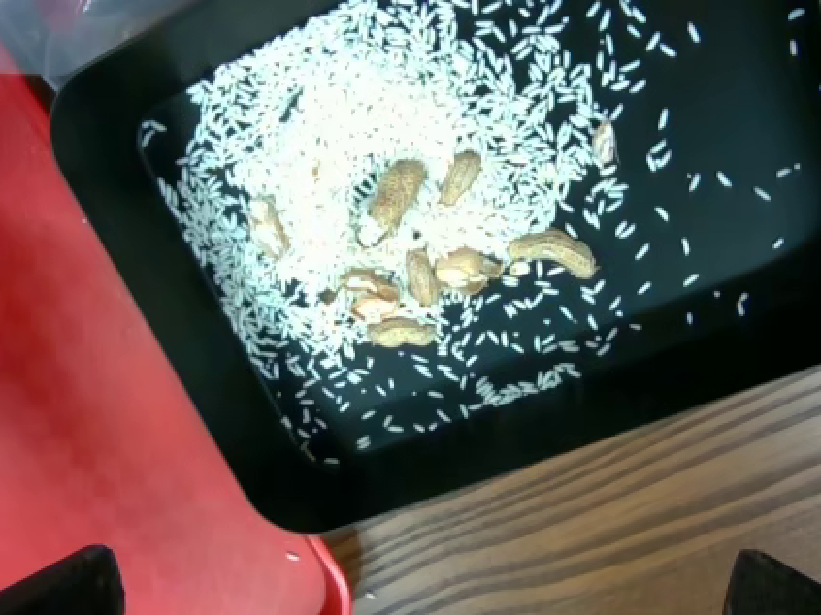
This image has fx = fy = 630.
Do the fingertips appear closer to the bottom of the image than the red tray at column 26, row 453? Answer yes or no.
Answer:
Yes
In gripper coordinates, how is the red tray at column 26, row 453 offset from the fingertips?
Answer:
0.189 meters left, 0.097 meters down, 0.175 meters forward
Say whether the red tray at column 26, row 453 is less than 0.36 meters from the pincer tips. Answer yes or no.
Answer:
Yes
